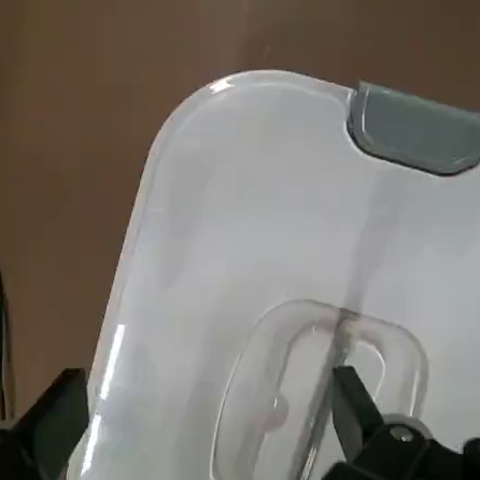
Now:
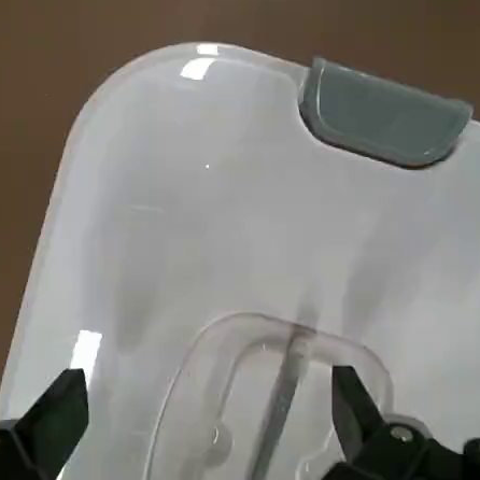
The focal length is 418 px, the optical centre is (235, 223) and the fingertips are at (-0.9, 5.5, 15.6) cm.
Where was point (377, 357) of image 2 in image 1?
[414, 337]
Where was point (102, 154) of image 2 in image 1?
[179, 169]
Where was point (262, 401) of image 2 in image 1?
[314, 375]
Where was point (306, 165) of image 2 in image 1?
[351, 173]
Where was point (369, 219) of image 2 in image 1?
[406, 220]
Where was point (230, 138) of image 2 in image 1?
[287, 152]
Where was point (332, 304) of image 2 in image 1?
[373, 290]
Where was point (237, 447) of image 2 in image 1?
[293, 413]
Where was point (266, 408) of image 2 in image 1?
[318, 381]
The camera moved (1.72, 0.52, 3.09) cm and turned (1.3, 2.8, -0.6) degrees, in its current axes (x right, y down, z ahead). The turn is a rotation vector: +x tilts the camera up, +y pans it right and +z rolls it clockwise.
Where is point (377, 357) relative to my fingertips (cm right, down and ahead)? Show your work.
In image 1: (414, 337)
Lens distortion: small, but the point shifts too little to triangulate reliably
Estimated depth ≈ 17.7 cm
Right of the camera = (x − centre x) × depth / focal length = (377 − 235) × 17.7 / 418 = 6.0 cm
Down from the camera = (y − centre y) × depth / focal length = (357 − 223) × 17.7 / 418 = 5.7 cm
Offset = (right, down, depth) − fingertips = (6.0, 5.7, 17.7) − (-0.9, 5.5, 15.6) = (6.9, 0.2, 2.1) cm
Is that point where the fingertips would close? no
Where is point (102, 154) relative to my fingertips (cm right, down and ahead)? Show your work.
In image 1: (179, 169)
Lens distortion: small
Without the rotation = (179, 169) rotated by (-1.3, -2.8, 0.6) degrees = (159, 178)
Parallax in x = 159 − 102 = 57 px
Pixels from centre = 159 − 235 = -76 px
Depth = (focal length × move right − pixels from centre × move ahead) / parallax = (418 × 1.72 − (-76) × 3.09) / 57 = (718.96 − (-234.84)) / 57 = 953.8 / 57 = 16.7 cm
Right of the camera = (x − centre x) × depth / focal length = (102 − 235) × 16.7 / 418 = -5.3 cm
Down from the camera = (y − centre y) × depth / focal length = (154 − 223) × 16.7 / 418 = -2.8 cm
Offset = (right, down, depth) − fingertips = (-5.3, -2.8, 16.7) − (-0.9, 5.5, 15.6) = (-4.4, -8.3, 1.1) cm
Is that point where the fingertips would close? no
